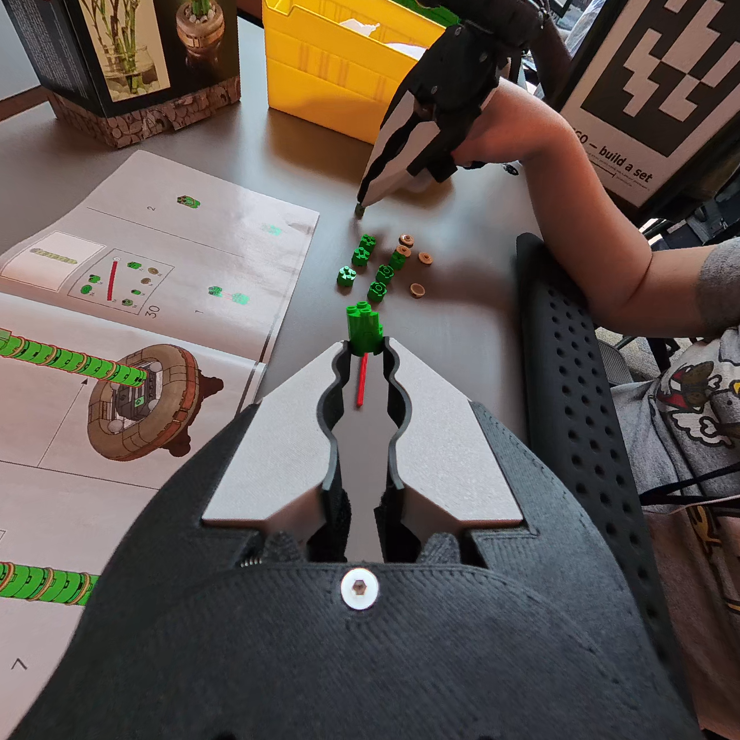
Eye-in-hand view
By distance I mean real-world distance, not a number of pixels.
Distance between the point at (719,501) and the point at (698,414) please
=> 8.1 centimetres.
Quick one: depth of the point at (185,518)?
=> 6.4 centimetres.
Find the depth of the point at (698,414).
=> 28.3 centimetres.
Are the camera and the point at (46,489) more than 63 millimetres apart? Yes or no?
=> Yes.
